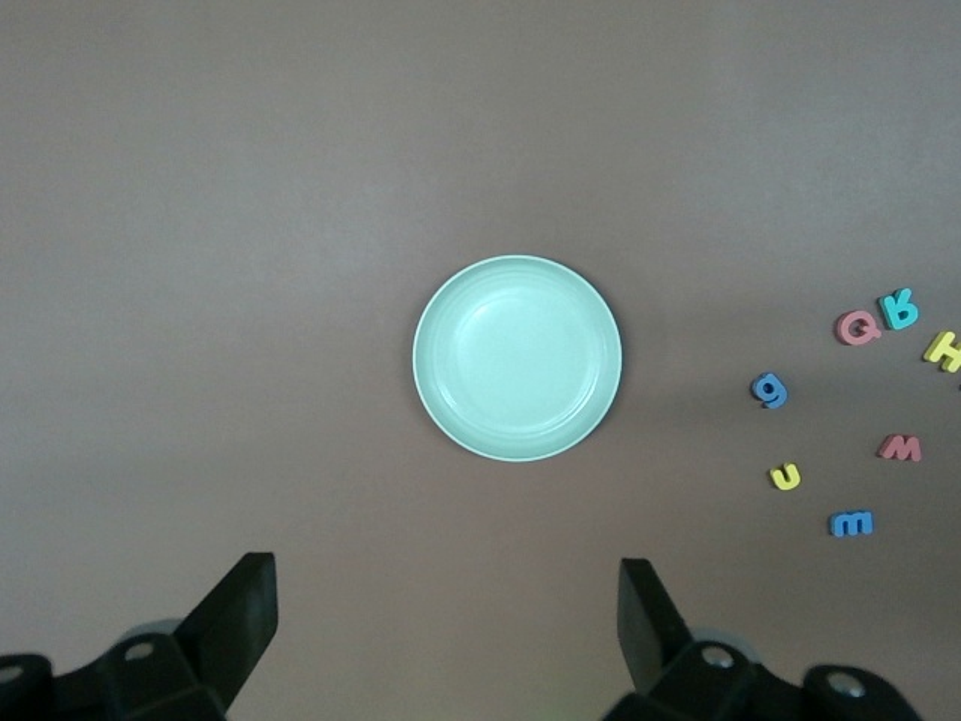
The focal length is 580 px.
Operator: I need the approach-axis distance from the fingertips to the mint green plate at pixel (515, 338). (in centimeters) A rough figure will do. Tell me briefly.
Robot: 42 cm along the approach axis.
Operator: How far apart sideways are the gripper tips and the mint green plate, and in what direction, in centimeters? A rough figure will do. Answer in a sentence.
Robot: I'd say 4 cm to the right.
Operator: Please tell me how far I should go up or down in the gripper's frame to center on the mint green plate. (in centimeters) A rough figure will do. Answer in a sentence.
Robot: Shift 5 cm up to line up.
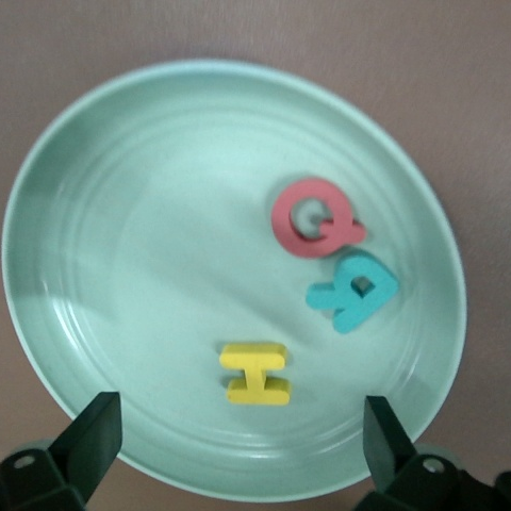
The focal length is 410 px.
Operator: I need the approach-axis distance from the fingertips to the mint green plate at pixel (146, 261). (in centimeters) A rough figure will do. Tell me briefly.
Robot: 4 cm along the approach axis.
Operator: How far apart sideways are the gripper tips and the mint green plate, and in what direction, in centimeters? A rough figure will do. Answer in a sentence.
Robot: I'd say 5 cm to the left.
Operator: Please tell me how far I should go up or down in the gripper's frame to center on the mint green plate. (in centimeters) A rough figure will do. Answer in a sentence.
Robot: Shift 6 cm up to line up.
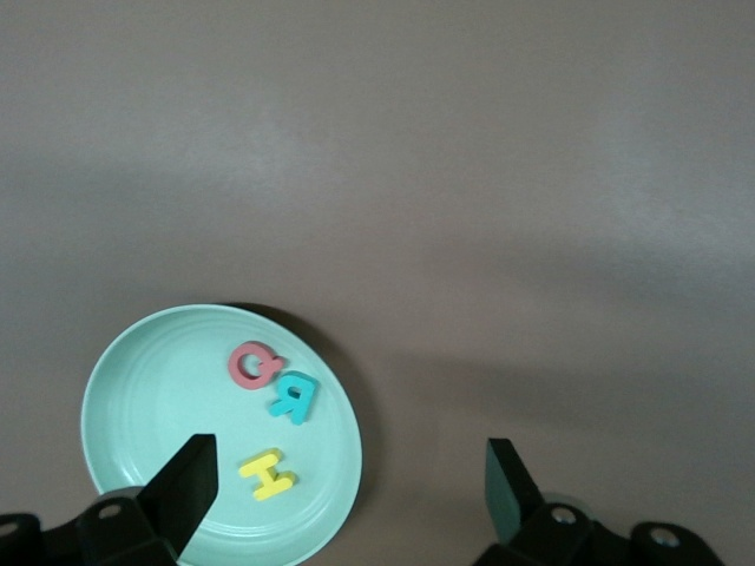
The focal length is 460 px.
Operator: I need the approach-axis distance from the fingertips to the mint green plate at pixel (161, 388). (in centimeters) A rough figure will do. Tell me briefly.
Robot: 16 cm along the approach axis.
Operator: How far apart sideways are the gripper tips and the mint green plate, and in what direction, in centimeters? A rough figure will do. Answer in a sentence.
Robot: I'd say 15 cm to the left.
